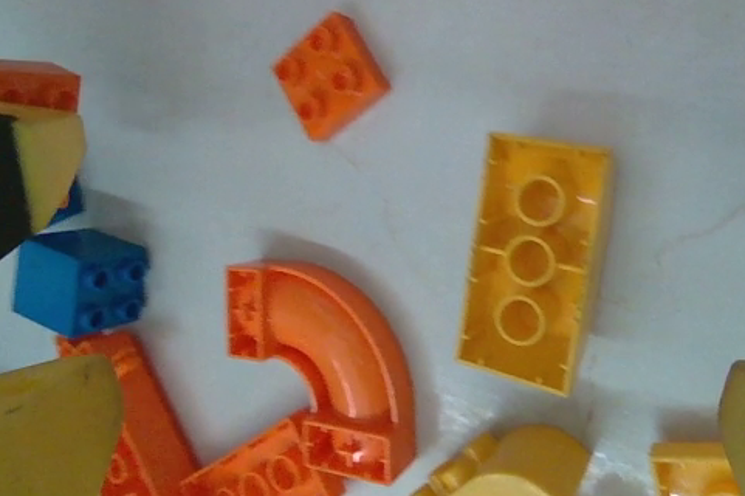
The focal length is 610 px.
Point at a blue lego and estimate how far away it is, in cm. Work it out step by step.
Location: (79, 278)
Edges: (17, 277), (143, 289)
Size in pixels = sqrt((143 - 17)**2 + (289 - 277)**2) = 127 px
Real size ~ 4.8 cm
Distance = focal length * real size / size in pixels = 610 * 4.8 / 127 = 23.1 cm
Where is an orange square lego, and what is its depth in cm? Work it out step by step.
Location: (330, 78)
Edges: (291, 106), (366, 48)
Size in pixels = sqrt((366 - 291)**2 + (106 - 48)**2) = 95 px
Real size ~ 3.2 cm
Distance = focal length * real size / size in pixels = 610 * 3.2 / 95 = 20.5 cm
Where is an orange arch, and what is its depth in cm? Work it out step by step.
Location: (296, 310)
Edges: (257, 263), (401, 471)
Size in pixels = sqrt((401 - 257)**2 + (471 - 263)**2) = 253 px
Real size ~ 8.1 cm
Distance = focal length * real size / size in pixels = 610 * 8.1 / 253 = 19.5 cm
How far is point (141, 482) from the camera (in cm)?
22.7
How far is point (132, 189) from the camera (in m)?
0.26
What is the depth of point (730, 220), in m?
0.16
